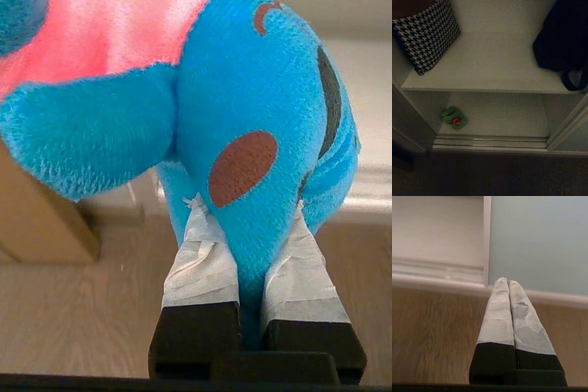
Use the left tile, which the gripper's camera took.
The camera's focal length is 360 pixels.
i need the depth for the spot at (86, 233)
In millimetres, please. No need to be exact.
approximately 674 millimeters
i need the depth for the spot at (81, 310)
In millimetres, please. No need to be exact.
approximately 712 millimeters
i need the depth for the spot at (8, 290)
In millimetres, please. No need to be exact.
approximately 735 millimeters
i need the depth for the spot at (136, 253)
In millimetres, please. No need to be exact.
approximately 770 millimeters
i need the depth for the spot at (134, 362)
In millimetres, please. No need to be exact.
approximately 663 millimeters
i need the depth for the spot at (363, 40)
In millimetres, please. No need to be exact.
approximately 997 millimeters
